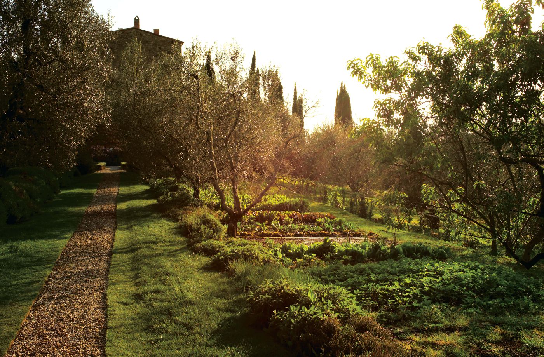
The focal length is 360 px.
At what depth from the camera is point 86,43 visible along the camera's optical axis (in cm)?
1438

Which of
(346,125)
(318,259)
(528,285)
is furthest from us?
(346,125)

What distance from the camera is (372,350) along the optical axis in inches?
169

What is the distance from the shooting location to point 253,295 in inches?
242

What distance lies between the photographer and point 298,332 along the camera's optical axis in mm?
4906

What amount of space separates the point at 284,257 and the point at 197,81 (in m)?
6.36

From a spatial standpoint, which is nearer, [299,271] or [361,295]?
[361,295]

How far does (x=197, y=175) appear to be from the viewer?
1165cm

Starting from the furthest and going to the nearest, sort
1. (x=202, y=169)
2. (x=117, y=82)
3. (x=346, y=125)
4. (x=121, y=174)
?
(x=346, y=125)
(x=121, y=174)
(x=117, y=82)
(x=202, y=169)

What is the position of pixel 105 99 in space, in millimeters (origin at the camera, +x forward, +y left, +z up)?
(19000, 8730, 4156)

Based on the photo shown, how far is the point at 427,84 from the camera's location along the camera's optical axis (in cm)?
719

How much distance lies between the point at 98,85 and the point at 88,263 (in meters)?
9.22

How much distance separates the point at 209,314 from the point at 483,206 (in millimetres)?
6425

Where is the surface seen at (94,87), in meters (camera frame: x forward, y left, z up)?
(14.93, 7.31, 3.75)

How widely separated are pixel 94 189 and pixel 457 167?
64.8 feet

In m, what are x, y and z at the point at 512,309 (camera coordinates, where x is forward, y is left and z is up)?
(6.18, -4.11, -2.23)

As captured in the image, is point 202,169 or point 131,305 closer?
point 131,305

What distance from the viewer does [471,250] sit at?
47.7 ft

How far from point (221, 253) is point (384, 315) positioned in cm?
450

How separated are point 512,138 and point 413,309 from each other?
3.46 metres

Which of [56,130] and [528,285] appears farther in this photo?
[56,130]

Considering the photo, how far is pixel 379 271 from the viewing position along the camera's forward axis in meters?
8.21

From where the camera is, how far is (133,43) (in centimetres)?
2703
